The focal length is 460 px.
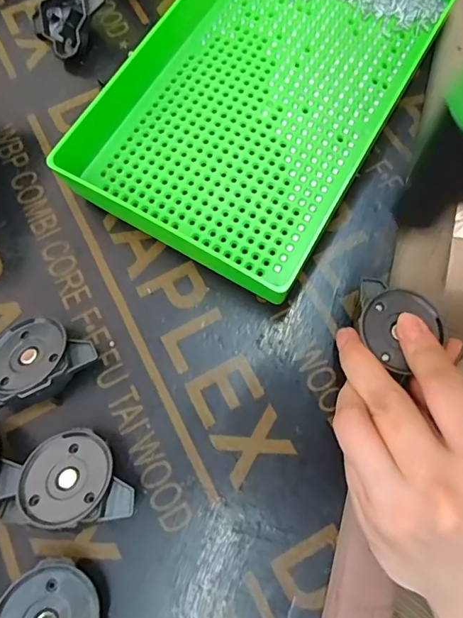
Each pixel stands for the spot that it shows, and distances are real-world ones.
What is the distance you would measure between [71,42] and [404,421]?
0.308m

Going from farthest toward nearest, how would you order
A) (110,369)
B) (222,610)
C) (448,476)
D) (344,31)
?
(344,31)
(110,369)
(222,610)
(448,476)

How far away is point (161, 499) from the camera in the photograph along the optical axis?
239mm

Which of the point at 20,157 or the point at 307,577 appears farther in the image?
the point at 20,157

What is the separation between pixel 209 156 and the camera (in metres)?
0.269

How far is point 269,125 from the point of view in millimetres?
272

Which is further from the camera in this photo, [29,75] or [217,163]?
[29,75]

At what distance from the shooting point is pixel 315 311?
0.841ft

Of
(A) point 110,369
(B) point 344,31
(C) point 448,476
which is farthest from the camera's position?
(B) point 344,31

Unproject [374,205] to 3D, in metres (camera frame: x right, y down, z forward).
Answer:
(0.087, -0.063, 0.270)

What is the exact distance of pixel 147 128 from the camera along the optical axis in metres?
0.277

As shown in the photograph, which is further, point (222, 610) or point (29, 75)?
point (29, 75)

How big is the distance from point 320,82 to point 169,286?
0.159 metres

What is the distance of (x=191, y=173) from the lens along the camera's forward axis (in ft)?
0.879

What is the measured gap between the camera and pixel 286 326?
0.256 meters

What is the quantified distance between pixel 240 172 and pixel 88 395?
0.495 feet

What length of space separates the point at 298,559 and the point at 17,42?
1.198ft

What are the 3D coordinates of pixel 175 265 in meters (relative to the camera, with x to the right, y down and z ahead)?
(-0.032, -0.026, 0.268)

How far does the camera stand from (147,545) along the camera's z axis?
0.234 m

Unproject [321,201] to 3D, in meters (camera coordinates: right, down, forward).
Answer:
(0.052, -0.062, 0.259)

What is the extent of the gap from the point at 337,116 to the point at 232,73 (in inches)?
2.87

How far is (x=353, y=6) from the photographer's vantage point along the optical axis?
0.944 feet

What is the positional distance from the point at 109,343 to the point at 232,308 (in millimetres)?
71
